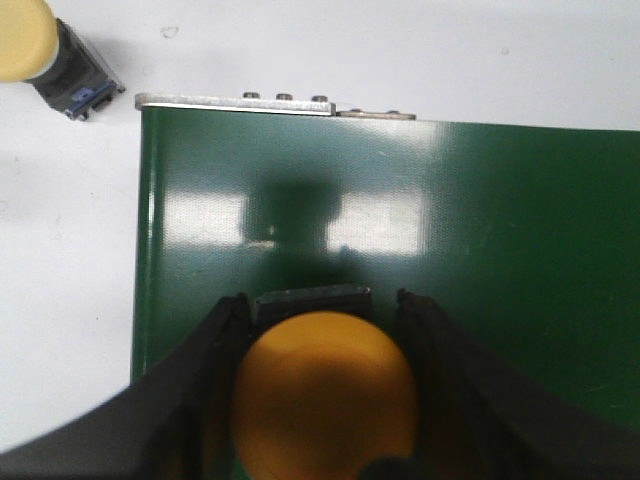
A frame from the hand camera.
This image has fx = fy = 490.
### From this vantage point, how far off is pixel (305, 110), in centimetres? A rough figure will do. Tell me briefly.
The z-distance from the camera to pixel (305, 110) is 20 centimetres.

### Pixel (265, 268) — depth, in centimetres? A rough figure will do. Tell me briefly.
The range from the camera to pixel (265, 268) is 20 centimetres.

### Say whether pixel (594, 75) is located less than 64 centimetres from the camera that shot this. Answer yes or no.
Yes.

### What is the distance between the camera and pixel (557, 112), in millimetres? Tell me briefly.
Pixel (557, 112) has a depth from the camera of 270 millimetres.

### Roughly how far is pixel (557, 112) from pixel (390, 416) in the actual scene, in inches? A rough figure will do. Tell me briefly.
The distance from pixel (557, 112) to pixel (390, 416) is 9 inches.

